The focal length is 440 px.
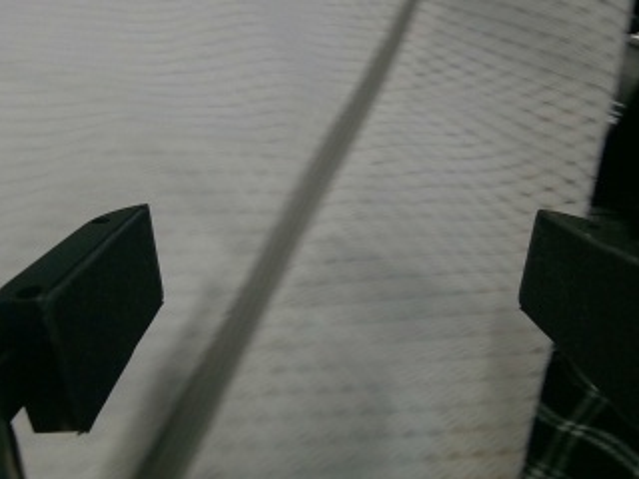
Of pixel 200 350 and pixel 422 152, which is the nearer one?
pixel 200 350

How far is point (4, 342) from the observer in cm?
6.3

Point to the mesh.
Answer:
(446, 248)

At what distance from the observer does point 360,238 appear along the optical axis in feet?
0.490

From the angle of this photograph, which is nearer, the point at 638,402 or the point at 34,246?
the point at 638,402

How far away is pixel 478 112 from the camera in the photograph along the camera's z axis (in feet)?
0.616

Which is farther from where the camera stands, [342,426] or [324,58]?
[324,58]

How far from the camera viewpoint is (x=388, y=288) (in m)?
0.142

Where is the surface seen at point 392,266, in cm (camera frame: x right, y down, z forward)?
(2.4, 0.9, 14.6)

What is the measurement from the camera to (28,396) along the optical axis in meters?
0.066

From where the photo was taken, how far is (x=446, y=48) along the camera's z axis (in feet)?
0.666

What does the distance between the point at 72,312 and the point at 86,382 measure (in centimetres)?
1.3

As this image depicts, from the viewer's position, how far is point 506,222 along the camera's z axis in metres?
0.162

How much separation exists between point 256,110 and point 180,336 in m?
0.090

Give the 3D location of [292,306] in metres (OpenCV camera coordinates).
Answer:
(-0.008, 0.021, 0.134)

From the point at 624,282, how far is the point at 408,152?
10.6cm

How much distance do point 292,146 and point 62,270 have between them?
0.106 meters

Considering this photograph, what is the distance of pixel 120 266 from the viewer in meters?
0.084
